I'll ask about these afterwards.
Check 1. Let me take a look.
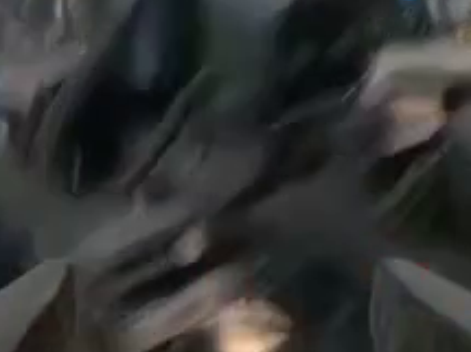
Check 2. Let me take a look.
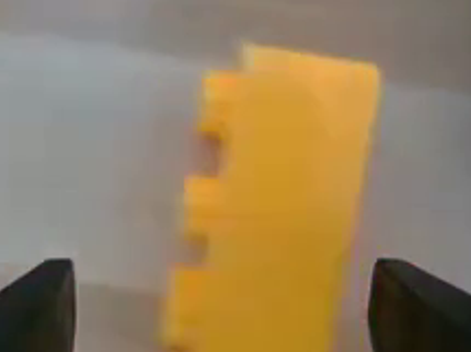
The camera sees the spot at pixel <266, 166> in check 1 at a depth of 20.4 cm.
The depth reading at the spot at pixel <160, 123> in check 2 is 13.3 cm.
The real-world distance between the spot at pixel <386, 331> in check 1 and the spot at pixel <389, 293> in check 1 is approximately 0.5 cm.
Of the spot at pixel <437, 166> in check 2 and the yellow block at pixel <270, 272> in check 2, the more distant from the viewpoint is the spot at pixel <437, 166> in check 2.
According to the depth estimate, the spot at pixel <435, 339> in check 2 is 8.9 cm from the camera.
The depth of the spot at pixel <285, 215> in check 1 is 20.2 cm.
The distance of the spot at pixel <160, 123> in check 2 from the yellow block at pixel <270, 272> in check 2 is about 4.1 cm.
